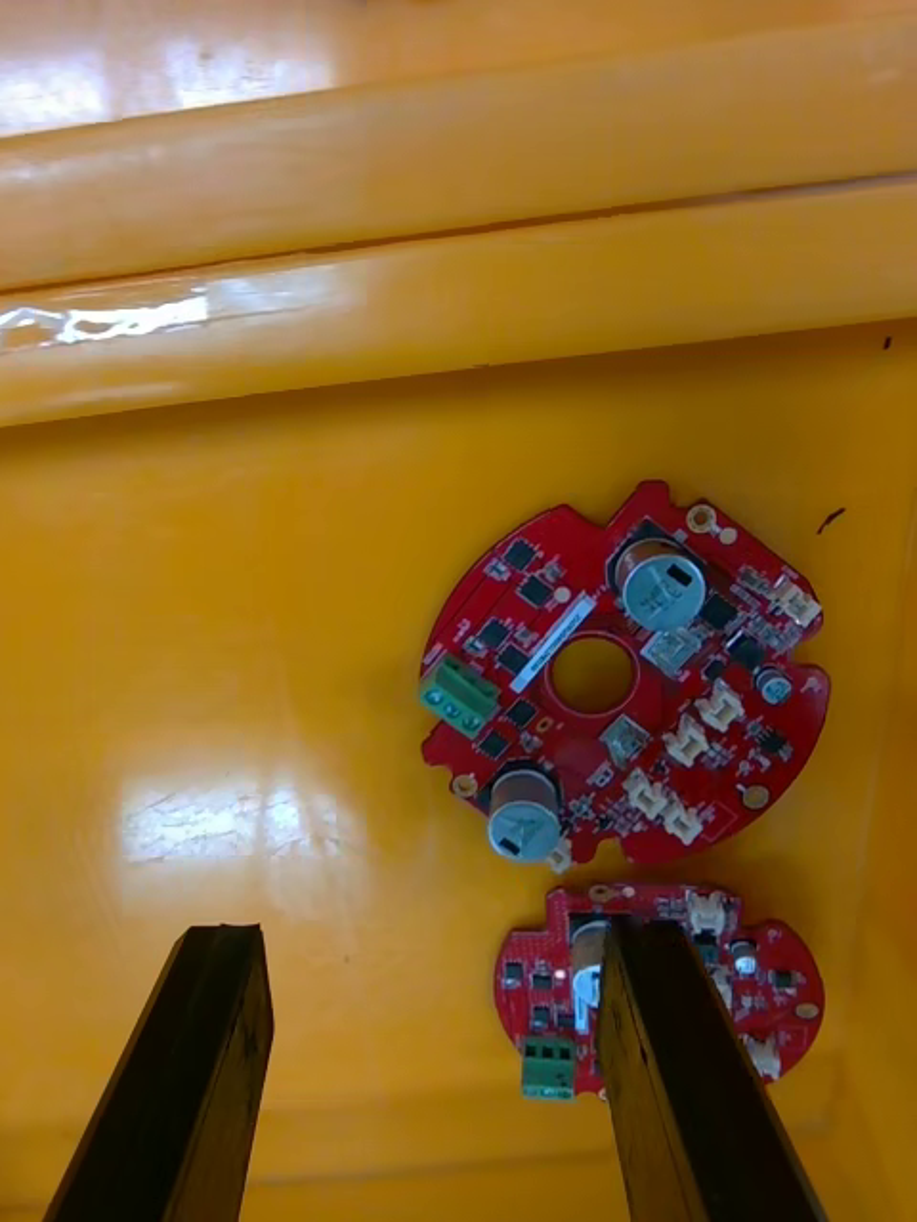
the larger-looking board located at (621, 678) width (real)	92 mm
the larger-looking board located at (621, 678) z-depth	175 mm
